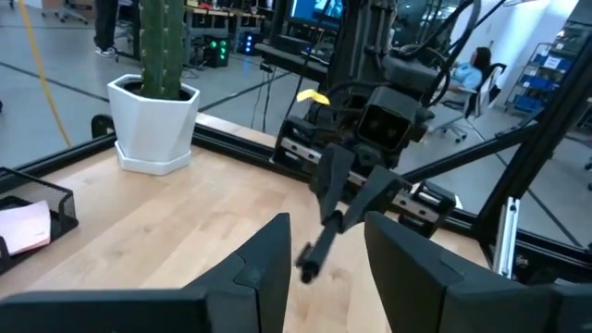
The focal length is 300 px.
Which is closer to where the photo was taken from, point column 495, row 150 or point column 65, row 123? -> Should be point column 495, row 150.
Which one's further back, point column 142, row 168 or point column 77, row 18? -> Point column 77, row 18, by depth.
Depth estimate for point column 52, row 32, please. I need it in meters. Roughly is fine. -> Around 4.3 m.
